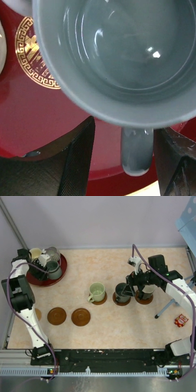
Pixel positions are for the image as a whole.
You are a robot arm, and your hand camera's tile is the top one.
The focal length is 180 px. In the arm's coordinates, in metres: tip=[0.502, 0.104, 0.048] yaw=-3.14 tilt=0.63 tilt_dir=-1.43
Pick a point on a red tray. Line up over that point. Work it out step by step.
Red tray: pixel (8, 118)
Going straight down, the gripper lands at: (123, 120)
Error right in the image ≈ -0.119 m
Error up in the image ≈ -0.009 m
Image right, in the arm's axes = (cos(yaw), sin(yaw)) = (cos(-3.14), sin(-3.14)) = (-1.000, -0.002)
Image up, in the arm's axes = (-sin(yaw), cos(yaw)) = (0.002, -1.000)
Move = error right × image right + error up × image up = -0.119 × (-1.000, -0.002) + (-0.009) × (0.002, -1.000) = (0.119, 0.009) m
Goal = tip + move = (0.502, 0.104) + (0.119, 0.009) = (0.621, 0.113) m
Length of the move = √(0.119² + 0.009²) = 0.119 m
Lined up already (within 0.02 m)? 0.119 ≥ 0.02, so no
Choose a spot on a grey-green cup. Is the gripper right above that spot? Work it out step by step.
Grey-green cup: pixel (143, 61)
Going straight down, the gripper lands at: (123, 120)
Error right in the image ≈ 0.015 m
Error up in the image ≈ 0.050 m
Image right, in the arm's axes = (cos(yaw), sin(yaw)) = (cos(-3.14), sin(-3.14)) = (-1.000, -0.002)
Image up, in the arm's axes = (-sin(yaw), cos(yaw)) = (0.002, -1.000)
Move = error right × image right + error up × image up = 0.015 × (-1.000, -0.002) + 0.050 × (0.002, -1.000) = (-0.015, -0.050) m
Goal = tip + move = (0.502, 0.104) + (-0.015, -0.050) = (0.487, 0.054) m
Length of the move = √((-0.015)² + (-0.050)²) = 0.052 m
Lined up (within 0.02 m)? 0.052 ≥ 0.02, so no
